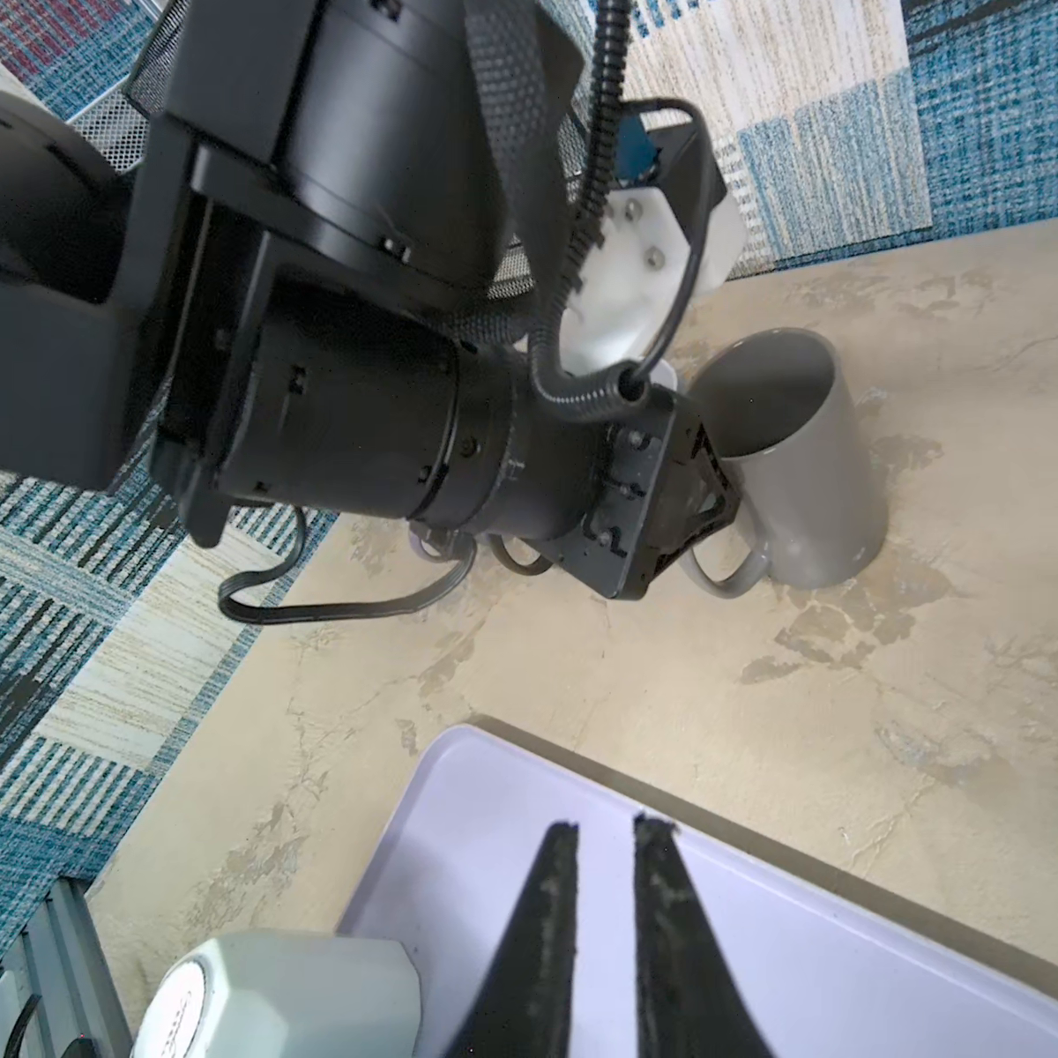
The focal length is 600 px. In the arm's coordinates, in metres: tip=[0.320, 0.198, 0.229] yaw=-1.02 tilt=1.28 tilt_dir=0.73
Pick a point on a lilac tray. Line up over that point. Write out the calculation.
Lilac tray: at (847, 986)
Spot straight below the gripper: (879, 1012)
Gap right in the picture ≈ -0.010 m
Gap up in the picture ≈ 0.009 m
Picture right, in the arm's axes = (cos(yaw), sin(yaw)) = (cos(-1.02), sin(-1.02)) = (0.523, -0.852)
Picture up, in the arm's axes = (-sin(yaw), cos(yaw)) = (0.852, 0.523)
Move = gap right × picture right + gap up × picture up = -0.010 × (0.523, -0.852) + 0.009 × (0.852, 0.523) = (0.002, 0.013) m
New position = tip + move = (0.320, 0.198) + (0.002, 0.013) = (0.322, 0.211) m
Distance to move = √(0.002² + 0.013²) = 0.013 m
Lined up before moving (within 0.02 m)? 0.013 < 0.02, so yes
